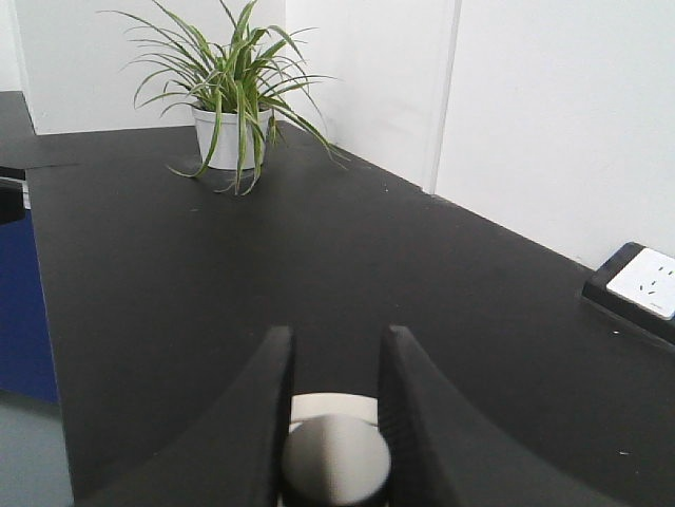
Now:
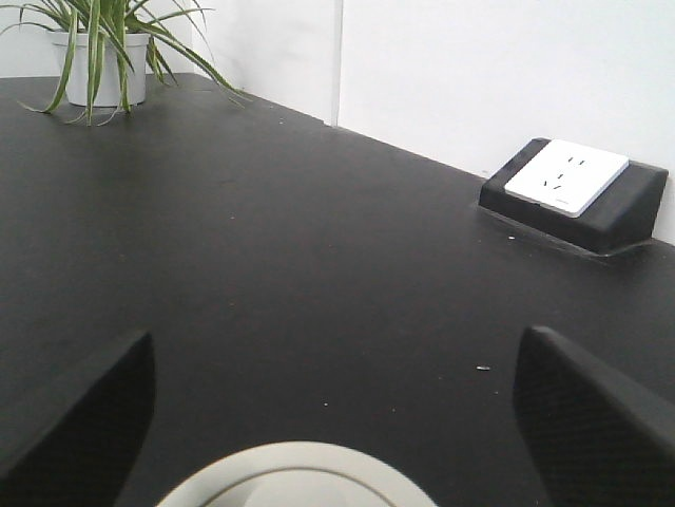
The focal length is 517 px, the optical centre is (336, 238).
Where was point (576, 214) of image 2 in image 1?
[668, 318]
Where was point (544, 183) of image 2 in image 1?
[640, 287]
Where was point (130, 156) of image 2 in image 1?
[287, 233]
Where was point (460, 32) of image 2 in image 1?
[562, 144]
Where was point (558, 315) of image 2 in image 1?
[664, 408]
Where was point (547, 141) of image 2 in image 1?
[641, 247]
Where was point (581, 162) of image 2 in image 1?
[670, 272]
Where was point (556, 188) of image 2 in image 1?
[650, 293]
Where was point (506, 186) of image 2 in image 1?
[608, 285]
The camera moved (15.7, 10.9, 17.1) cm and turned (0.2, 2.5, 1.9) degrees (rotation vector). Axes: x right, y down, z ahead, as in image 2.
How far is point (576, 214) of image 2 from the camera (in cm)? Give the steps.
Match in image 1: (668, 318)
Lens distortion: small
With the camera's turn undone = (668, 318) rotated by (-0.2, -2.5, -1.9) degrees = (640, 307)
Parallax in y = 307 - 214 = 93 px
Pixels from centre = 307 - 238 = 69 px
Depth = (focal length * move down - pixels from centre * move ahead) / parallax = (517 * 10.9 - 69 * 17.1) / 93 = (5635.3 - 1179.9) / 93 = 4455.4 / 93 = 47.9 cm
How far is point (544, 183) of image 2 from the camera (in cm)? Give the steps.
Match in image 1: (640, 287)
Lens distortion: small
With the camera's turn undone = (640, 287) rotated by (-0.2, -2.5, -1.9) degrees = (612, 278)
Parallax in y = 278 - 183 = 95 px
Pixels from centre = 278 - 238 = 40 px
Depth = (focal length * move down - pixels from centre * move ahead) / parallax = (517 * 10.9 - 40 * 17.1) / 95 = (5635.3 - 684) / 95 = 4951.3 / 95 = 52.1 cm
